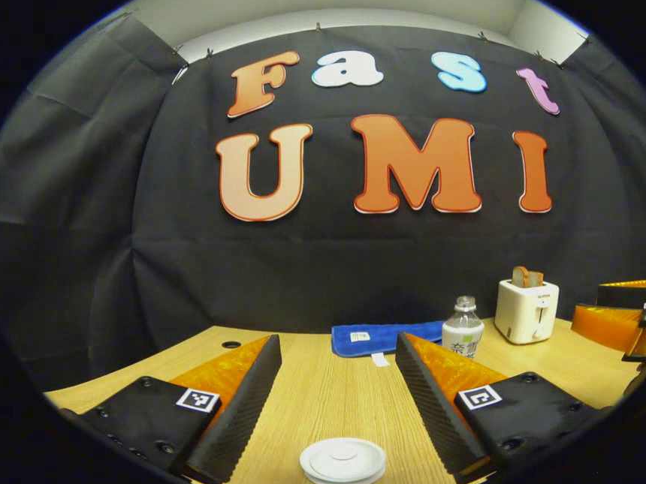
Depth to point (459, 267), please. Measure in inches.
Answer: Around 23.8 in.
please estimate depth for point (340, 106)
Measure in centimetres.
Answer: Around 62.1 cm.
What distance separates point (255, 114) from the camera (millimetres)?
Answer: Around 671 mm.
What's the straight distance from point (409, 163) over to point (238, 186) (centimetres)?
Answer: Around 50.6 cm.
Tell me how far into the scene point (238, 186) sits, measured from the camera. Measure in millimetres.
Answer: Around 687 mm.
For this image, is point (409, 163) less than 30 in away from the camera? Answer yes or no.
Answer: Yes.
